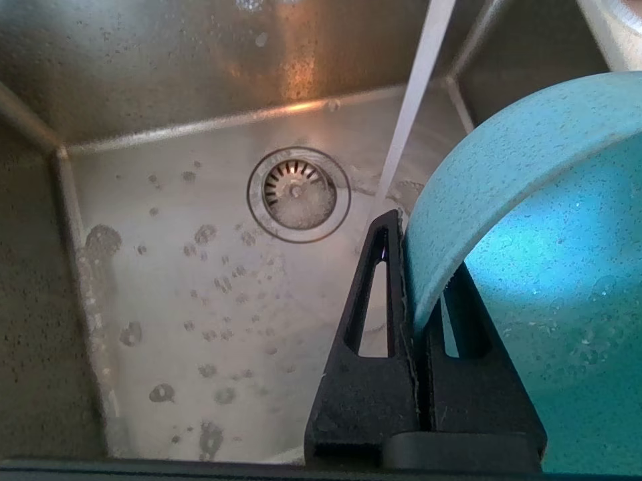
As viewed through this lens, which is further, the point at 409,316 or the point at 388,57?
the point at 388,57

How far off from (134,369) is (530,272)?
423mm

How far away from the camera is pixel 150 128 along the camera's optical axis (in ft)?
1.622

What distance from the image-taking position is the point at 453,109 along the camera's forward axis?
59.1cm

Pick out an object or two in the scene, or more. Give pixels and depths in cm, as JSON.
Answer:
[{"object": "sink", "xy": [153, 121], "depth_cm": 48.4}]

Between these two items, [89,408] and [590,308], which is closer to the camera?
[590,308]

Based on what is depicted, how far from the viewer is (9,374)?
0.301 meters

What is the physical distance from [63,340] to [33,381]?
0.060 m

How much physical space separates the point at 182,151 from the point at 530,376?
46.1cm

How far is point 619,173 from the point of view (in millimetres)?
134

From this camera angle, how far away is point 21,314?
1.087 ft

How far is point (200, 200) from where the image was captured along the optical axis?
1.698ft

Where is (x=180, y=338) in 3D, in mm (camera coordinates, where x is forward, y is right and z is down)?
(476, -147, 104)

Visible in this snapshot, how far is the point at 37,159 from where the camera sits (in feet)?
1.385

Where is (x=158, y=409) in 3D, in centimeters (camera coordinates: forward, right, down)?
(45.2, -16.3, 17.1)

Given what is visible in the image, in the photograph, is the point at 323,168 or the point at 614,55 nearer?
the point at 614,55

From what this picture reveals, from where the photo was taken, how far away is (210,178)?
0.525m

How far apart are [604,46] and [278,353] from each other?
1.418ft
